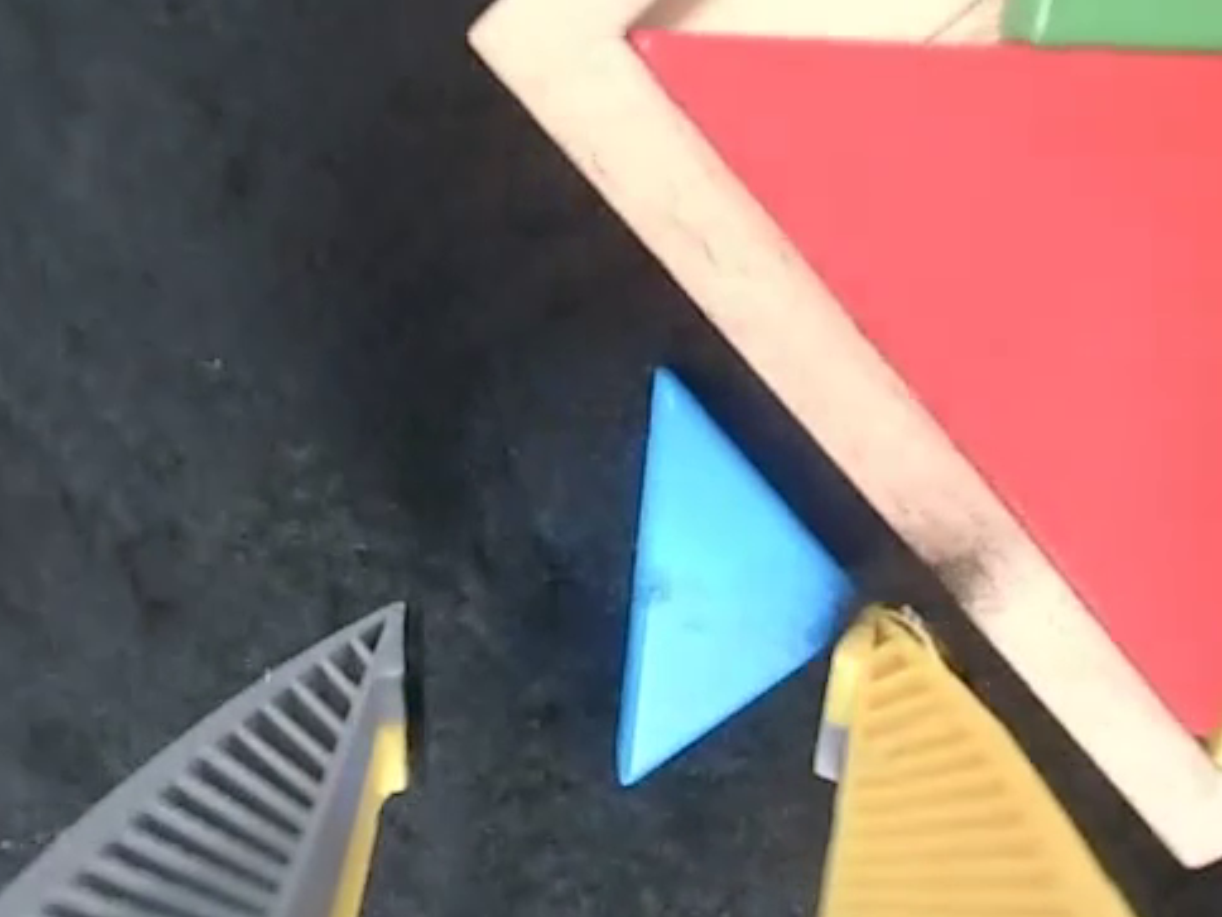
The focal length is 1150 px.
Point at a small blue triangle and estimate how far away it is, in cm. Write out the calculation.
Pixel: (738, 599)
Edge pixels: (633, 576), (849, 597)
Size in the image = sqrt((849 - 633)^2 + (597 - 576)^2) = 217 px
Actual size ≈ 2.3 cm
Distance from the camera = focal length * actual size / size in the image = 1150 * 2.3 / 217 = 12.2 cm
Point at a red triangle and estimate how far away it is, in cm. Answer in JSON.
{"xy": [1064, 238], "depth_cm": 10.6}
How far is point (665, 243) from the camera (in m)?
0.110
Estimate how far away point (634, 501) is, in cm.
12.5
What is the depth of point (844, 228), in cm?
10.7
